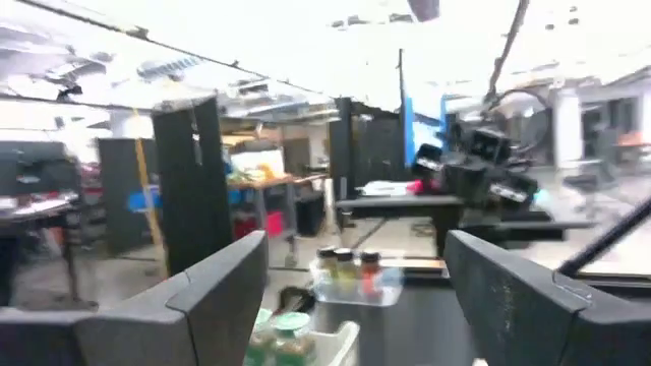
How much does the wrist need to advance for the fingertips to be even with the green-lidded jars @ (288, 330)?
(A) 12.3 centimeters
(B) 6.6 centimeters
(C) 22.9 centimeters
C
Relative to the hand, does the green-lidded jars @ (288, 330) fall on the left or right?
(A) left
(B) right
A
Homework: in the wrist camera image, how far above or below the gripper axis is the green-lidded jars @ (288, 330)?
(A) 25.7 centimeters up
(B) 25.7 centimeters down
B
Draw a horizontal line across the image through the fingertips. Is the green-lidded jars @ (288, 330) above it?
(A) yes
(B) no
B
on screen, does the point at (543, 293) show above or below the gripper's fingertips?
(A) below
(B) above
A
